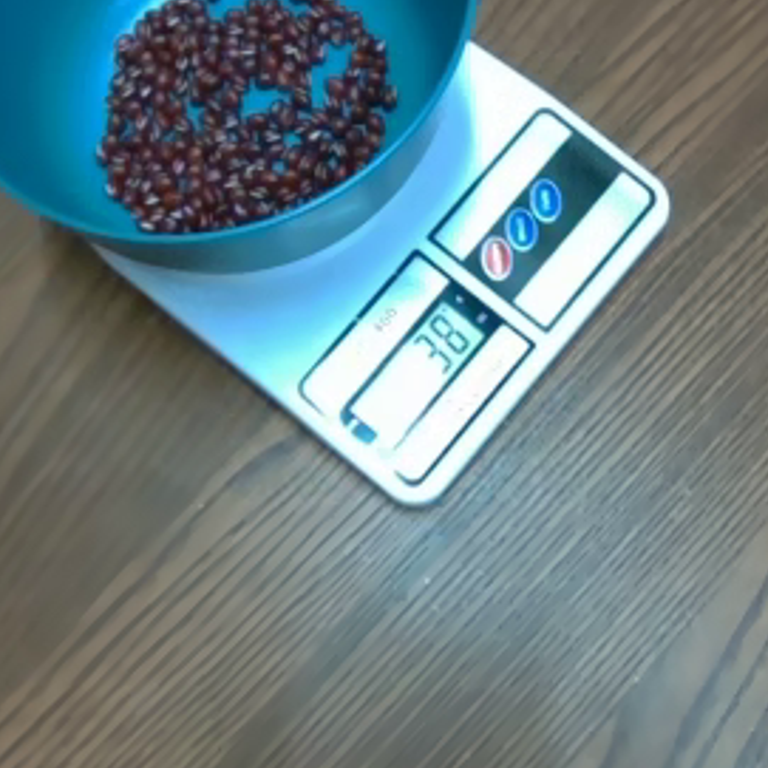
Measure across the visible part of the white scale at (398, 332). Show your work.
True span ≈ 15.1 cm
Edge pixels: (261, 387), (520, 75)
Span in pixels = sqrt((520 - 261)^2 + (387 - 75)^2) = 405 px
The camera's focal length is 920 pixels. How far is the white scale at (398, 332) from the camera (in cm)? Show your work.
Depth = focal length * true span / span in pixels = 920 * 15.1 / 405 = 34.3 cm
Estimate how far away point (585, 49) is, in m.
0.368
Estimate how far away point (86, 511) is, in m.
0.344
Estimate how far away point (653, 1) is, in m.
0.370
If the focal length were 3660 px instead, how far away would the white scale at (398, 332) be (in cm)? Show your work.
Depth = focal length * true span / span in pixels = 3660 * 15.1 / 405 = 136.5 cm
